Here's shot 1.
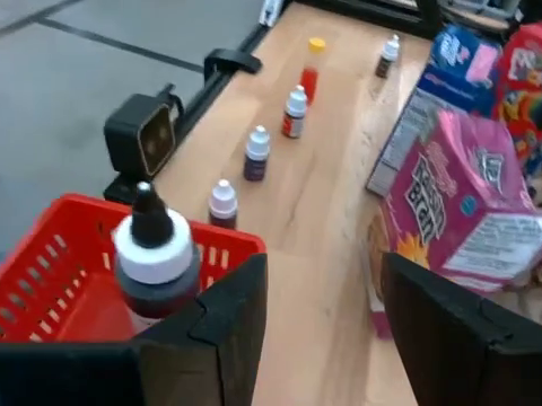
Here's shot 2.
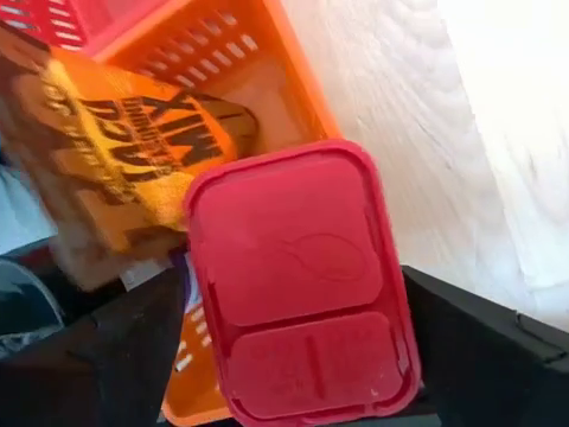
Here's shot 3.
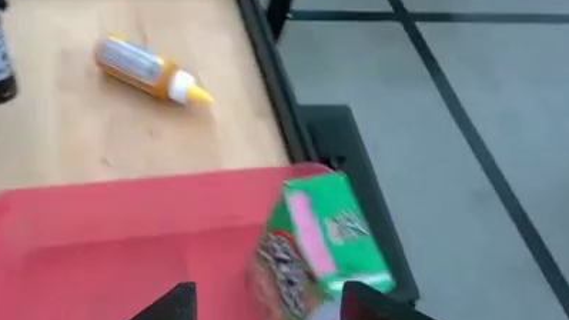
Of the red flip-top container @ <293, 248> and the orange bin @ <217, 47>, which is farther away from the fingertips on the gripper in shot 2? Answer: The orange bin
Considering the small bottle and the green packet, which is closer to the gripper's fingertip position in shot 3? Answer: The green packet
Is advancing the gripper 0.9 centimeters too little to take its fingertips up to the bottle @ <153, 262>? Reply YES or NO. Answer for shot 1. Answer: YES
